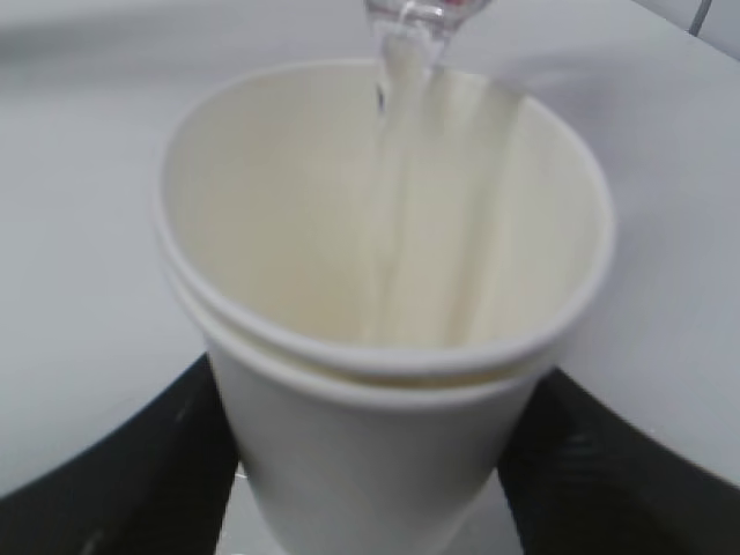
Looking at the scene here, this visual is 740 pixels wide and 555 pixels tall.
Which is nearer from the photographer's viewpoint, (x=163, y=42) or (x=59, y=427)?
(x=59, y=427)

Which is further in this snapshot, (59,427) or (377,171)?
(59,427)

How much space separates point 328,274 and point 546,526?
72 millimetres

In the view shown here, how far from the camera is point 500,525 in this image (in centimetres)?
16.3

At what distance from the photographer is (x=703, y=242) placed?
24.7 cm

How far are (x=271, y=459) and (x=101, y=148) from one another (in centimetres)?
25.5

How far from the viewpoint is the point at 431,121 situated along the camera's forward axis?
0.118 m

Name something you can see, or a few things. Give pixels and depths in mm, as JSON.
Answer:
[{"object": "off-white cup", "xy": [370, 428], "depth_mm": 75}]

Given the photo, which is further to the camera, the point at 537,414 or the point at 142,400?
the point at 142,400

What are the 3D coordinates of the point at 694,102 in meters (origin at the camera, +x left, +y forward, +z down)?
(-0.186, 0.331, -0.089)

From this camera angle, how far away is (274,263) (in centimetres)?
12.6

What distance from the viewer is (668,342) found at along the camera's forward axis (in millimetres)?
209

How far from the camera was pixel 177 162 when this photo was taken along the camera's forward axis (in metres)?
0.092

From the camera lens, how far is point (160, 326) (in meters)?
0.217

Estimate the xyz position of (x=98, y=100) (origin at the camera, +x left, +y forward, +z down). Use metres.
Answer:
(0.159, 0.331, -0.091)

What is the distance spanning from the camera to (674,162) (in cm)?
28.8

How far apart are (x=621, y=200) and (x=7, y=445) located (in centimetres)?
26.4

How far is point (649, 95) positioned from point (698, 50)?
83mm
